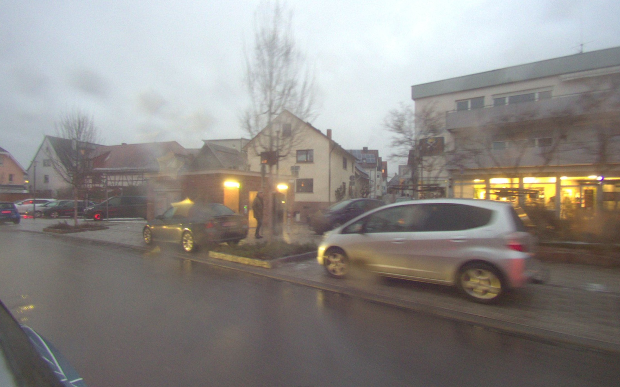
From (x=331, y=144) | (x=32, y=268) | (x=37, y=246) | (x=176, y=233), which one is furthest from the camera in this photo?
(x=331, y=144)

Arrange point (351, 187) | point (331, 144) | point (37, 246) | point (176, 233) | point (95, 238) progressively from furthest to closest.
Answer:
point (351, 187) → point (331, 144) → point (95, 238) → point (37, 246) → point (176, 233)

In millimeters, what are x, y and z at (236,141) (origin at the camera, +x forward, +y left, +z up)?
(51804, 11033, 7914)

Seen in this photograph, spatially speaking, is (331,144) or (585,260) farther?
(331,144)

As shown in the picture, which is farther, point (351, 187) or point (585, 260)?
point (351, 187)

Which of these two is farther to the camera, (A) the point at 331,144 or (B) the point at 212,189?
(A) the point at 331,144

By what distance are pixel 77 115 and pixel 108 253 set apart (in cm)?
1125

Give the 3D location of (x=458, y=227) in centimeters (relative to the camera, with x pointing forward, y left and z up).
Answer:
(596, -283, -64)

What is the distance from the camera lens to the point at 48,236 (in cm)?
1560

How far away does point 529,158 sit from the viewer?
20.0 metres

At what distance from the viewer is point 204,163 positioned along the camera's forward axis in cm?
4363

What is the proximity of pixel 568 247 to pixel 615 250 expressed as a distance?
2.48 feet

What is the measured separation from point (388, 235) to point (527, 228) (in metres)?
1.96

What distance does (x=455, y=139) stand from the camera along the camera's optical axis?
23856 mm

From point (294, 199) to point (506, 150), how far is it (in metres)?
14.0

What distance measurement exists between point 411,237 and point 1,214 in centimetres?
2693

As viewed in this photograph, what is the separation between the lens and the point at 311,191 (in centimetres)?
2978

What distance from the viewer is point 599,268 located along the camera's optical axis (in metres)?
6.62

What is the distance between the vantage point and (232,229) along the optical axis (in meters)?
9.55

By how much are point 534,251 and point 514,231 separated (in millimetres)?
386

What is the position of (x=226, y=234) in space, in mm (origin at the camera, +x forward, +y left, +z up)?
(9381, 2301, -1187)

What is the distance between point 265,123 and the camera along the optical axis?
8264 mm

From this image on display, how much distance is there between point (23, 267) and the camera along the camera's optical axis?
739 cm
